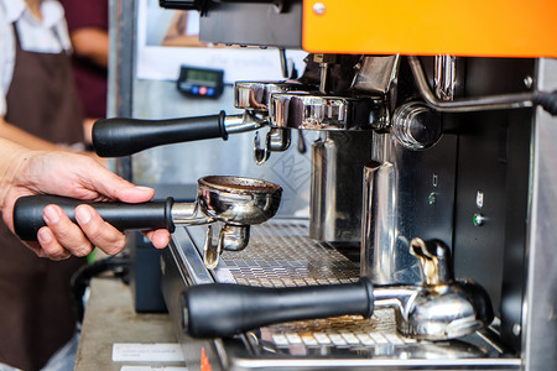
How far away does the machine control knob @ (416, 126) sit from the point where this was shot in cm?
About 99 cm

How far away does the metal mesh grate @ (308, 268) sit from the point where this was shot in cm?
About 111 cm

